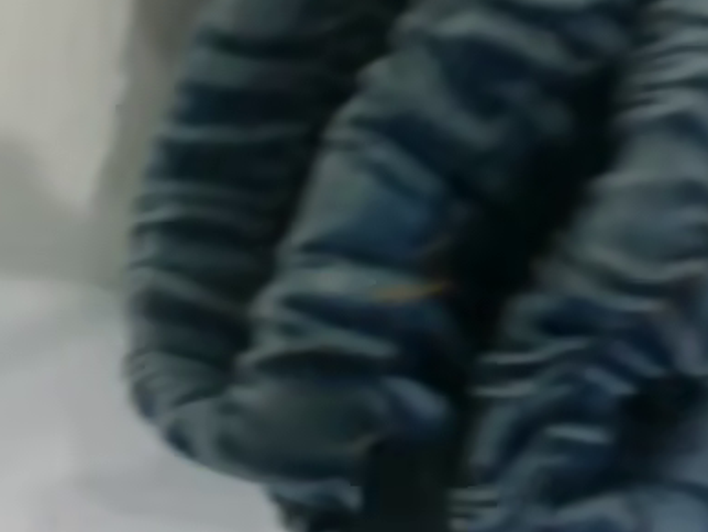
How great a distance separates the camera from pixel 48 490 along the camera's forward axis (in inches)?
9.12

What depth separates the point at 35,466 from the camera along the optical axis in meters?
0.230

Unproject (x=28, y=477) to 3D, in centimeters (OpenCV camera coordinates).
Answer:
(-6.7, 4.4, 22.9)

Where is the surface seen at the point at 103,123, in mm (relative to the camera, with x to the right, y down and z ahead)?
(-51, -29, 228)

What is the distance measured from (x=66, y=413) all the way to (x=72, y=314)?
21mm

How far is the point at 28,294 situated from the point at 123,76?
49 millimetres

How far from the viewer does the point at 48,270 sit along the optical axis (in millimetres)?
226

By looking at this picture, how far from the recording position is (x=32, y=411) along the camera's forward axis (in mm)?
228

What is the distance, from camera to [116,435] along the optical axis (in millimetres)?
238

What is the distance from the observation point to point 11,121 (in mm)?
218

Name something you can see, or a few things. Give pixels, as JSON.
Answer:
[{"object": "waistband", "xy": [441, 177]}]

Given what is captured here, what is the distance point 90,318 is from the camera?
0.232 metres

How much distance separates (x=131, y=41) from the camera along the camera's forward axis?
0.750 feet
